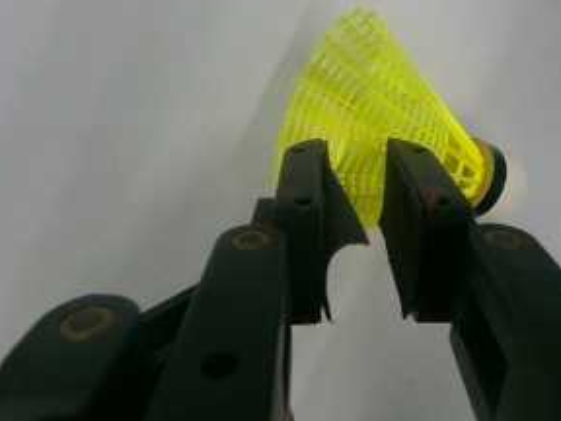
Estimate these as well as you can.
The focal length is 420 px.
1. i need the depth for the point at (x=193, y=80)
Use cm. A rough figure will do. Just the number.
14
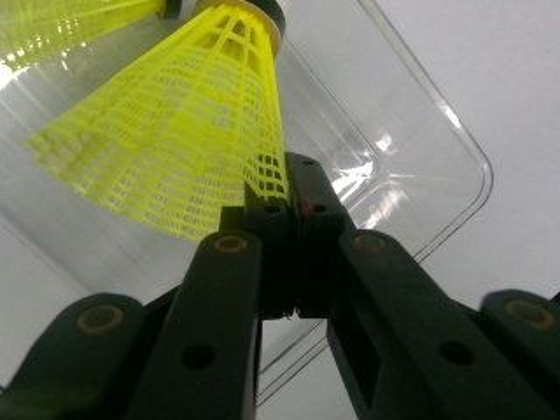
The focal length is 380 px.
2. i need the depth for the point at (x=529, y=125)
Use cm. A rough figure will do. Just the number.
21
